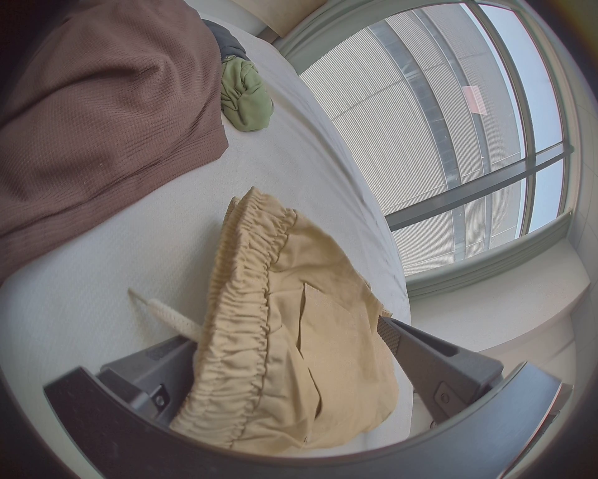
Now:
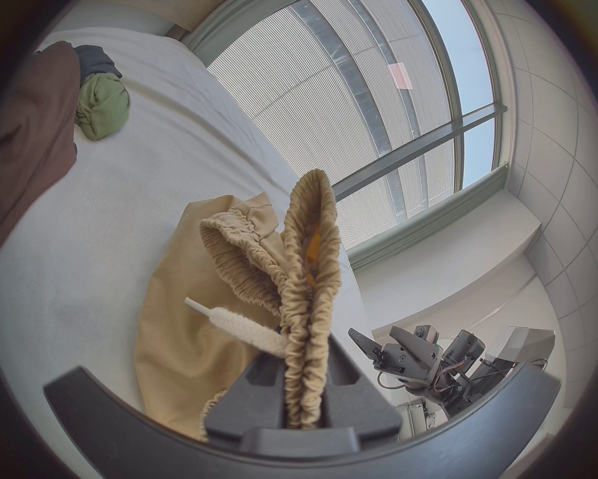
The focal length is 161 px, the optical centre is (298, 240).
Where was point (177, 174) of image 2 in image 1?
[313, 187]
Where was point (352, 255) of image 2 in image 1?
[410, 283]
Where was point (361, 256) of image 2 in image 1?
[418, 285]
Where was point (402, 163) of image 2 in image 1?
[477, 196]
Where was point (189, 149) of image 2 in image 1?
[315, 162]
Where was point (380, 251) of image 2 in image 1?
[437, 284]
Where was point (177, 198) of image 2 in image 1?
[316, 212]
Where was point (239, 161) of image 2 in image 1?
[344, 179]
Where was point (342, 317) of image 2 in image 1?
hidden
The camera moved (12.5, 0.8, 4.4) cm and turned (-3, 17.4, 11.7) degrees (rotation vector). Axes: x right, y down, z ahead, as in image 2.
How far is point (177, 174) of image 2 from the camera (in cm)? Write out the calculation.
Same point in image 1: (313, 187)
Lens distortion: too large to triangulate
Estimated depth ≈ 21.9 cm
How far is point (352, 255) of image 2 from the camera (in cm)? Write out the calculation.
Same point in image 1: (410, 283)
Lens distortion: too large to triangulate
Estimated depth ≈ 178.5 cm
